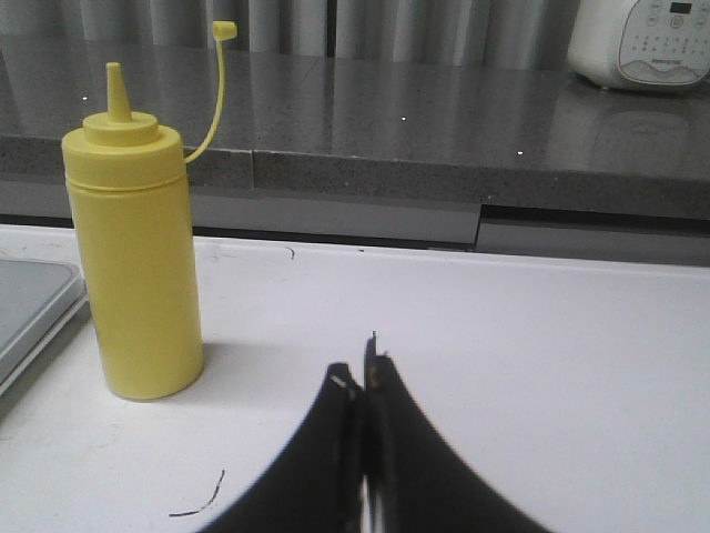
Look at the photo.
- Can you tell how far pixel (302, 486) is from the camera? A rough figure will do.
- 70 millimetres
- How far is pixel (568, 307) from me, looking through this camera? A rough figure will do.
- 486 millimetres
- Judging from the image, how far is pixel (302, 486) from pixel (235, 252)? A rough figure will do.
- 483 millimetres
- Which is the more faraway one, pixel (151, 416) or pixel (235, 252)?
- Pixel (235, 252)
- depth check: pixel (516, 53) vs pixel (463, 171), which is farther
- Pixel (516, 53)
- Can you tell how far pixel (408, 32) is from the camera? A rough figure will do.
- 1060 millimetres
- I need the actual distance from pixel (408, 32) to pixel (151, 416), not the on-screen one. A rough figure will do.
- 920 millimetres
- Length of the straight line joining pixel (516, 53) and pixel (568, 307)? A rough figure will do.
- 785 millimetres
